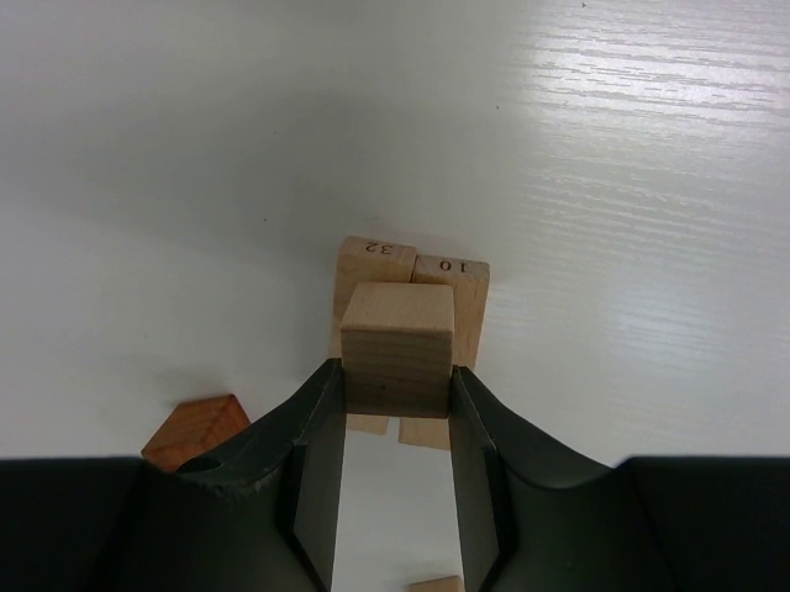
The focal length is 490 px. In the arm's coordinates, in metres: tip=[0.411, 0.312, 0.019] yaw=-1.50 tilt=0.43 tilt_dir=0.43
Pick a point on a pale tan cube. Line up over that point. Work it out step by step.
Pale tan cube: pixel (398, 348)
Where the gripper would land: (394, 372)
Offset right in the picture ≈ 0.003 m
Offset up in the picture ≈ 0.017 m
Picture right, in the arm's axes = (cos(yaw), sin(yaw)) = (cos(-1.50), sin(-1.50)) = (0.071, -0.997)
Picture up, in the arm's axes = (-sin(yaw), cos(yaw)) = (0.997, 0.071)
Move = offset right × picture right + offset up × picture up = 0.003 × (0.071, -0.997) + 0.017 × (0.997, 0.071) = (0.017, -0.002) m
Goal = tip + move = (0.411, 0.312) + (0.017, -0.002) = (0.428, 0.310) m
Distance to move = √(0.017² + (-0.002)²) = 0.017 m
Lined up to begin with (within 0.02 m)? 0.017 < 0.02, so yes
